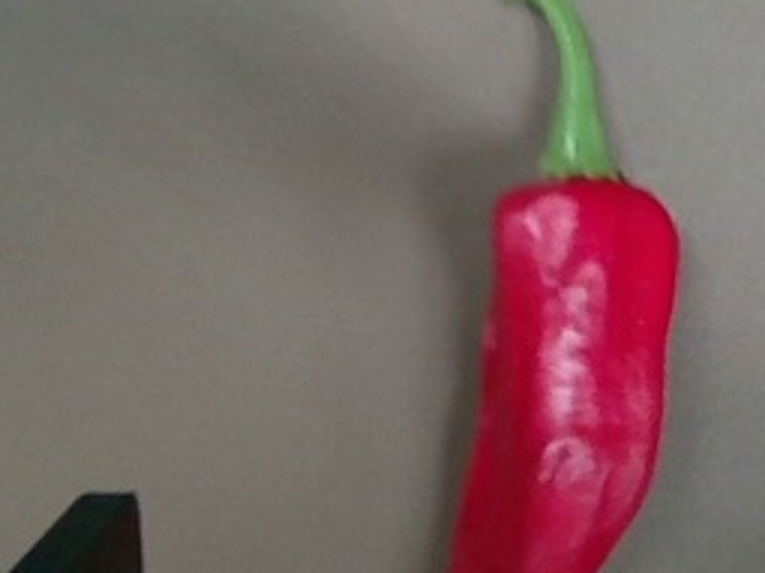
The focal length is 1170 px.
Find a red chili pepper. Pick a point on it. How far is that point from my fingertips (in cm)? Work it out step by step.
Where the fingertips would meet: at (485, 572), depth ≈ 16.4 cm
Red chili pepper: at (586, 241), depth ≈ 23.0 cm
Forward = object depth - fingertip depth = 23.0 - 16.4 = 6.6 cm
Right of the fingertips ≈ 1.6 cm
Down from the fingertips ≈ -4.1 cm
Distance = √(forward² + right² + down²) = √(6.6² + 1.6² + (-4.1)²) = 7.9 cm
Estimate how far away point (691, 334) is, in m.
0.268
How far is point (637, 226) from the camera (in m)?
0.231
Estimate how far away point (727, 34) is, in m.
0.259
